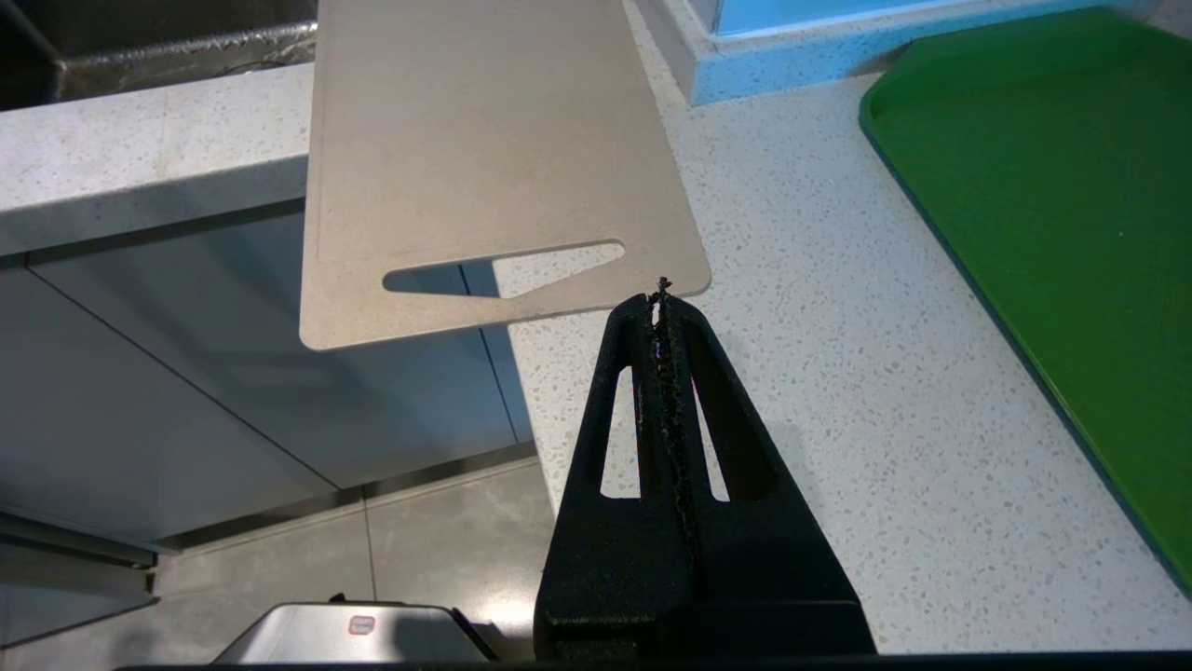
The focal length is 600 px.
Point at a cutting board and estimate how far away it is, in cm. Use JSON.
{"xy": [484, 158], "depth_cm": 41.9}
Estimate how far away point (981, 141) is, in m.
0.45
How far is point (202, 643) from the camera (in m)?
1.02
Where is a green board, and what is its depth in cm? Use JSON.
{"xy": [1052, 205], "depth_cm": 41.5}
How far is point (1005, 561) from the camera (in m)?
0.29
